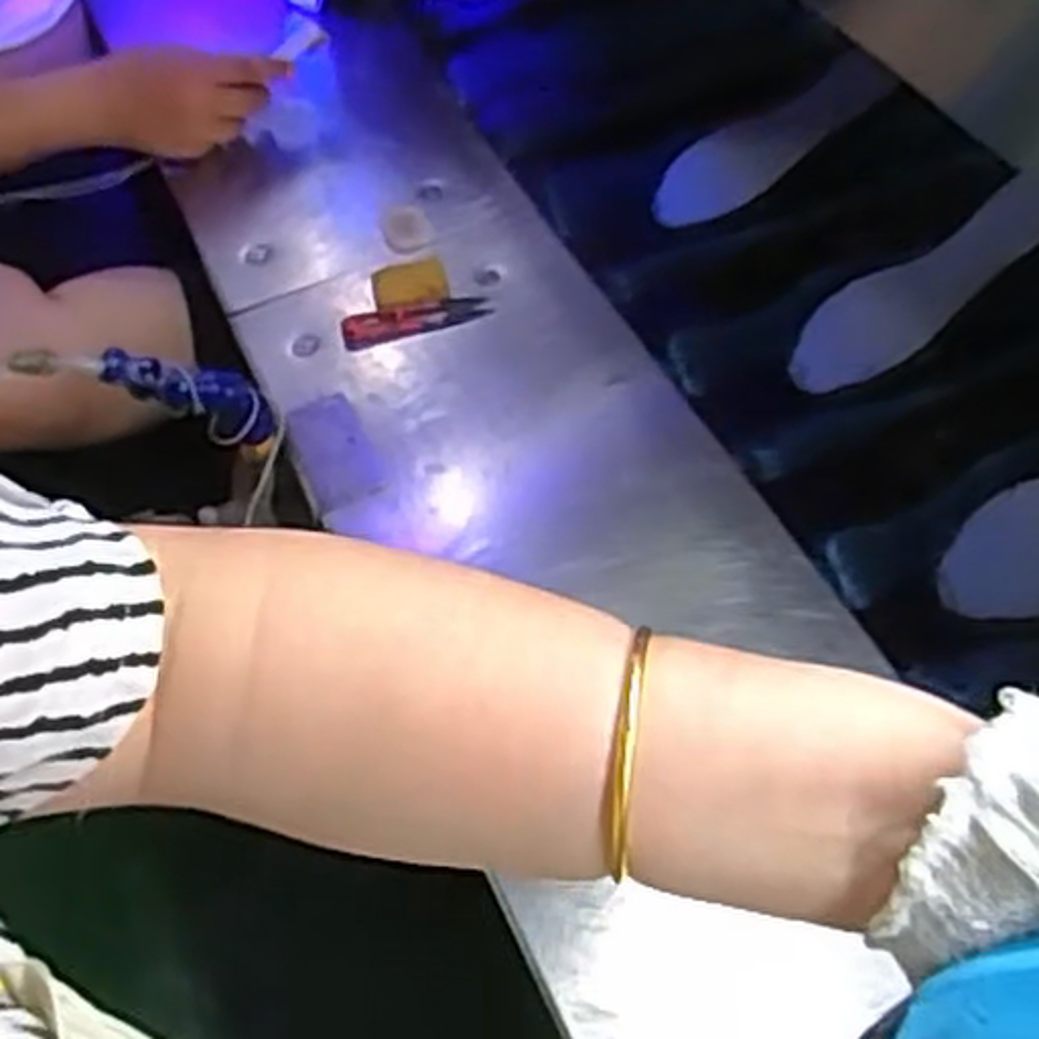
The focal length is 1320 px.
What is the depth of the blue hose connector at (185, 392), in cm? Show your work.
Opposite edges: (107, 350), (272, 437)
Physical span ~ 10.9 cm
Span in pixels = sqrt((272 - 107)**2 + (437 - 350)**2) = 187 px
Depth = focal length * physical span / span in pixels = 1320 * 10.9 / 187 = 76.9 cm
